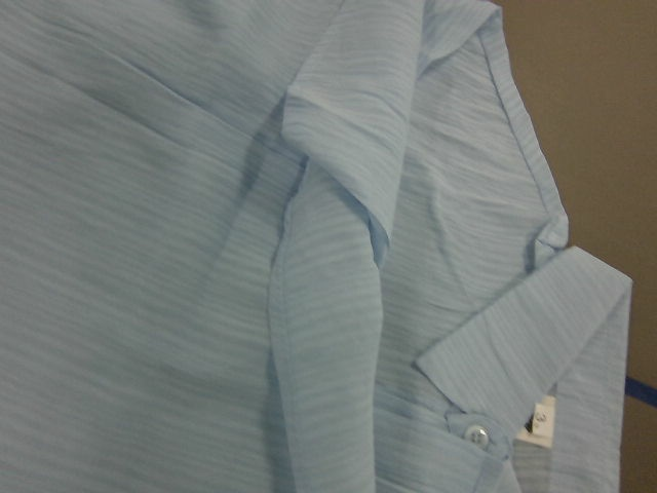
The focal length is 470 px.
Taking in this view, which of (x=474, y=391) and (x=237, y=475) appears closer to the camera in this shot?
(x=237, y=475)

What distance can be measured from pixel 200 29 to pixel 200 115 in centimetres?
5.5

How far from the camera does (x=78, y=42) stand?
250 millimetres

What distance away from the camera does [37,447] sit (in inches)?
7.69

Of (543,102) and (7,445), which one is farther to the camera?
(543,102)

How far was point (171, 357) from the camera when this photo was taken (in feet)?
0.708

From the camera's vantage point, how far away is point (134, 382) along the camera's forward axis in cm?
20.9

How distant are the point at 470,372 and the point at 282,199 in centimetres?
13.2

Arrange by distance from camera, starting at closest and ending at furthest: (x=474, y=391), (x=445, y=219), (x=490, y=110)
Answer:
(x=474, y=391)
(x=445, y=219)
(x=490, y=110)

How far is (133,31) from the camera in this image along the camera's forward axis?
26.1 cm

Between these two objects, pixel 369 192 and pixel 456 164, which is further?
pixel 456 164

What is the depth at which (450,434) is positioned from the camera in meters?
0.231

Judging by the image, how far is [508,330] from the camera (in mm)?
252

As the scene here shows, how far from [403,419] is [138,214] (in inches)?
6.46

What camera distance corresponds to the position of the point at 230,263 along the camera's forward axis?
23.4cm

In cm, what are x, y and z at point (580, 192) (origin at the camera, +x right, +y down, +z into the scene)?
(15.3, -3.2, 29.0)

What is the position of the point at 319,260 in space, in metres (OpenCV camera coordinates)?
(-0.005, 0.008, 0.237)

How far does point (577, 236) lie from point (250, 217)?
19.1 cm

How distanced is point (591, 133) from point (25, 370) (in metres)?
0.341

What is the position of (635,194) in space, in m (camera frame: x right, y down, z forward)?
(0.192, -0.032, 0.297)

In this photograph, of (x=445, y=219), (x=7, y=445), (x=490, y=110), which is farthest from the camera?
(x=490, y=110)

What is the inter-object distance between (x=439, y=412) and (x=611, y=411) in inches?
3.85

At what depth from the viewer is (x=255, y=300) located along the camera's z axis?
23.1 centimetres
